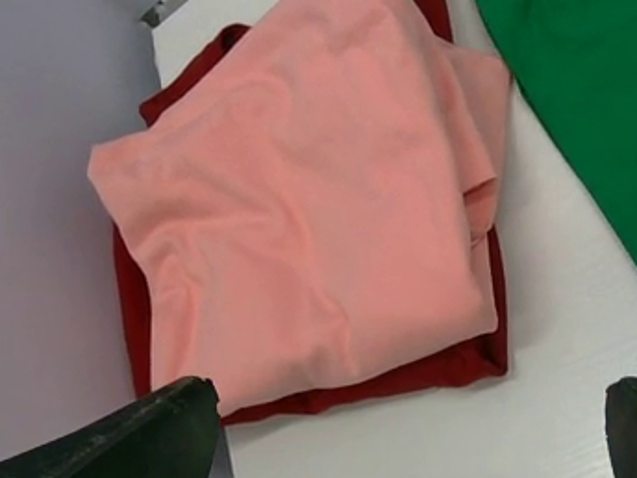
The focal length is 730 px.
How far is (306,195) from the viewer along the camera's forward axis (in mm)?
392

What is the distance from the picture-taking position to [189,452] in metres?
0.138

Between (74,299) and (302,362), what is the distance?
17.1cm

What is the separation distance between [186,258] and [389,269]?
0.145m

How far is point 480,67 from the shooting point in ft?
1.254

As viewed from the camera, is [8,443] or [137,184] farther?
[137,184]

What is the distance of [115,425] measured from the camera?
11.4 cm

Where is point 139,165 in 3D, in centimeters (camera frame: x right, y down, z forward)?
(-10.1, -4.1, 44.3)

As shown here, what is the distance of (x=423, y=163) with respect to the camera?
13.05 inches

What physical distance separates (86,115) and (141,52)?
0.108m

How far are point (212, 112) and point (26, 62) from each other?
6.45 inches

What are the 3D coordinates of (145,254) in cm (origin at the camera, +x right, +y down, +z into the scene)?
(-10.0, 1.0, 44.6)

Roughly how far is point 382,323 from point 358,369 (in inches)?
1.14

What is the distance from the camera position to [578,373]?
12.54 inches

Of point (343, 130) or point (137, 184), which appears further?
point (137, 184)

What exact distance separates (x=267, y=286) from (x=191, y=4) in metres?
0.295

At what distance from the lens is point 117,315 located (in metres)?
0.474

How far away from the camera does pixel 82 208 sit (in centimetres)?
49.5

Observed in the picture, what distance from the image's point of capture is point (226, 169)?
417 millimetres

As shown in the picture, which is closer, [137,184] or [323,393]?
[323,393]

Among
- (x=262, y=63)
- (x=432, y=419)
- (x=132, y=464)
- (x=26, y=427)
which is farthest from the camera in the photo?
(x=262, y=63)

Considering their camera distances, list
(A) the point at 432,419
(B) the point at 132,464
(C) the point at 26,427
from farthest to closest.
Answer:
(C) the point at 26,427
(A) the point at 432,419
(B) the point at 132,464

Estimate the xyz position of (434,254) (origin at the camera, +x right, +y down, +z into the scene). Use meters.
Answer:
(0.051, 0.007, 0.317)
